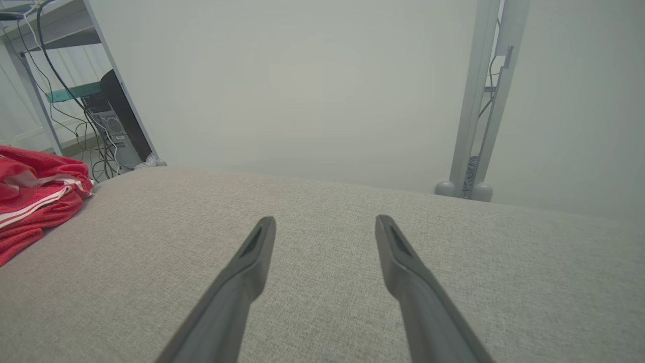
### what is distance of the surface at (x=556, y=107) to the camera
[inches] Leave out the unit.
16.4

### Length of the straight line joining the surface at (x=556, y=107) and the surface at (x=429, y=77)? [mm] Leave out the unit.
224

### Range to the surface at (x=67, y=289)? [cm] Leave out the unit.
21.6

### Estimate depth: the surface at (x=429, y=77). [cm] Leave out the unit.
47.0

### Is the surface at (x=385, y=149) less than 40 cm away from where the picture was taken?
no

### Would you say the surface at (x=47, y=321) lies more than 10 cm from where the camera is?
yes

